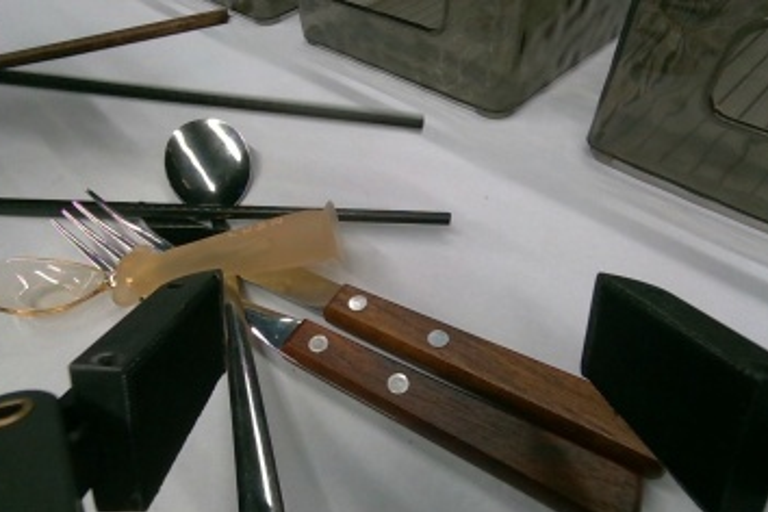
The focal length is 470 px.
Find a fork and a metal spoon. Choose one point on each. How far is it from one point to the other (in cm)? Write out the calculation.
Fork: pixel (250, 482), depth ~ 11.8 cm
Metal spoon: pixel (209, 174), depth ~ 20.0 cm
Gap in the image plane ~ 9.9 cm
Depth gap = 20.0 - 11.8 = 8.2 cm
Distance = sqrt(gap in the image plane**2 + depth gap**2) = sqrt(9.9**2 + 8.2**2) = 12.9 cm
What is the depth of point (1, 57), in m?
0.322
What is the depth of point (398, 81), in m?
0.247
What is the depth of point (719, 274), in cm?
14.9
